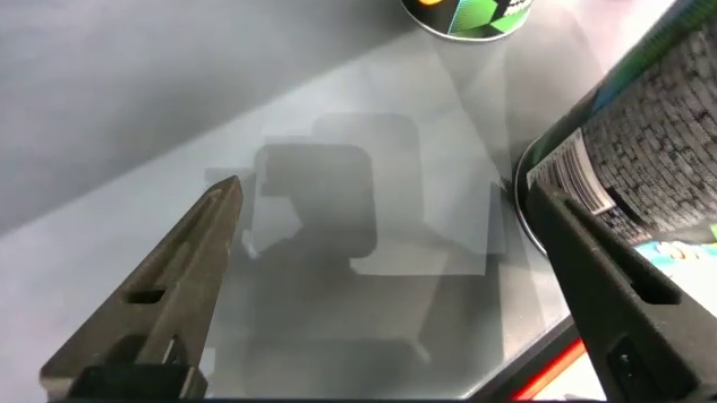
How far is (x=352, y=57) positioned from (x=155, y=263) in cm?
12.9

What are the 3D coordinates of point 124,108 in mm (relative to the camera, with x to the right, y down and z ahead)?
(-102, -41, 161)

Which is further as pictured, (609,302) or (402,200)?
(402,200)

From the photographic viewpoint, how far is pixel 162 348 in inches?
2.88

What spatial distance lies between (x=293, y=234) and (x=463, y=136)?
3.29 inches

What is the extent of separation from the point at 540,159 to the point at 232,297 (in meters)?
0.125

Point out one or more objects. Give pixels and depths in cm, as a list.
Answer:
- green can (654, 145): 9.1 cm

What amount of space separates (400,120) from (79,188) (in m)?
0.134

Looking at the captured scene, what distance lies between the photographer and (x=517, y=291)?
0.135 meters

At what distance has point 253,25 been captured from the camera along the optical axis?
180 mm

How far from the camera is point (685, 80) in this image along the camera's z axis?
8.1cm

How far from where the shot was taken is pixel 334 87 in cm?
16.8

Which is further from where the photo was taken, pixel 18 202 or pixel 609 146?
pixel 18 202

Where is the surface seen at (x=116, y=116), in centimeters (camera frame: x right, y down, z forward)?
(-10.4, -3.7, 15.9)

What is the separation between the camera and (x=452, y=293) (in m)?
0.135

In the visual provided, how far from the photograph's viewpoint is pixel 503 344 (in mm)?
128

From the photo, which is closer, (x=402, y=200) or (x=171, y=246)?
(x=171, y=246)

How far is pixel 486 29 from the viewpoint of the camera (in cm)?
17.3
